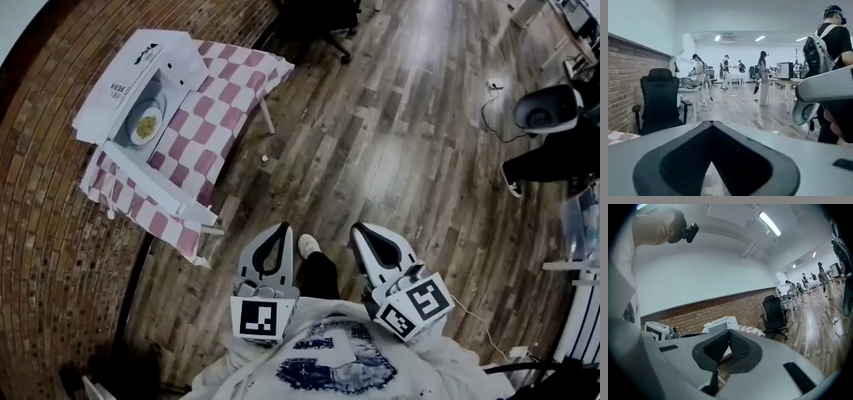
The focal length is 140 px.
<question>What's nearer the camera in this picture, the spot at pixel (x=769, y=60) or the spot at pixel (x=762, y=4)?</question>
<answer>The nearer one is the spot at pixel (x=762, y=4).</answer>
<question>What is the true 3D distance from the spot at pixel (x=789, y=133) to the spot at pixel (x=769, y=60)?</question>
<answer>approx 9.4 feet</answer>
<question>What distance separates the spot at pixel (x=804, y=127) from the spot at pixel (x=762, y=4)?</question>
<answer>They're about 9.8 feet apart.</answer>
<question>Can you tell how far the spot at pixel (x=804, y=127) is from the camera?</question>
<answer>I'd estimate 9.0 feet.</answer>
<question>From this vantage point, how far off is the spot at pixel (x=730, y=16)?</question>
<answer>Roughly 9.6 feet.</answer>
<question>Depth check: is the spot at pixel (x=727, y=4) in front of the spot at pixel (x=783, y=66) from the camera's point of view?</question>
<answer>Yes</answer>
